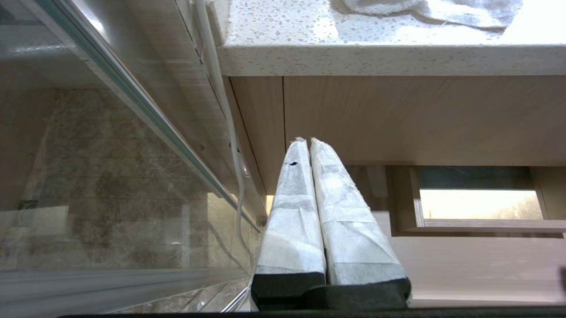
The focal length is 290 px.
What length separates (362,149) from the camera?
52.7cm

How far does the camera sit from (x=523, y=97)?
355 mm

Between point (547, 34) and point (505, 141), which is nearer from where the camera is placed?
point (547, 34)

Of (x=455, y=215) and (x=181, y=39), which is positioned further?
(x=455, y=215)

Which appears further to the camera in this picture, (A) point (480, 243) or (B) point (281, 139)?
(A) point (480, 243)

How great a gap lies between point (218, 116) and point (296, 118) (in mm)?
138

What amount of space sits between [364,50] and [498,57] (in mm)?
121

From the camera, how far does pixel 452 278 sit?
718mm

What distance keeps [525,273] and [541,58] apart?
0.70m

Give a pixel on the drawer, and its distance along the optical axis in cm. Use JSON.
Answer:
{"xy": [477, 265], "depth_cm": 72.6}

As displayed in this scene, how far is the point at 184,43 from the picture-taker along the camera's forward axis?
0.709 ft

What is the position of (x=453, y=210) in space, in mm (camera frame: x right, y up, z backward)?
(485, -128, -808)

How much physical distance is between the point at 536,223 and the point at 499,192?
0.19m

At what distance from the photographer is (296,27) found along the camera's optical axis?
25.1 cm

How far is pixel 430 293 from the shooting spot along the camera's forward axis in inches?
27.87

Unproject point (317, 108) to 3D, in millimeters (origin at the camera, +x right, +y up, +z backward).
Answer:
(50, 76, -390)

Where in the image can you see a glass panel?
(88, 176)

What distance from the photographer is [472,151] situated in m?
0.53

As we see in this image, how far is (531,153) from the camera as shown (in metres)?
0.54
